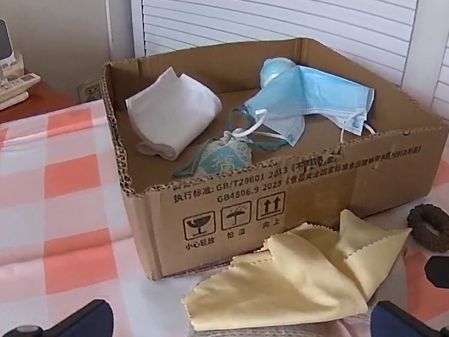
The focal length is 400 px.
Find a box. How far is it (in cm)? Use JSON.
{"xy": [185, 223], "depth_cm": 24.0}
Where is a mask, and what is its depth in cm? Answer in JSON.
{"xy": [292, 93], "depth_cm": 37.8}
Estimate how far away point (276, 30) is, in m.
0.680
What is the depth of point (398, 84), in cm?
56.5
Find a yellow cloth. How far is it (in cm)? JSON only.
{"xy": [313, 274], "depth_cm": 23.9}
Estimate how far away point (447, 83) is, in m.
0.471
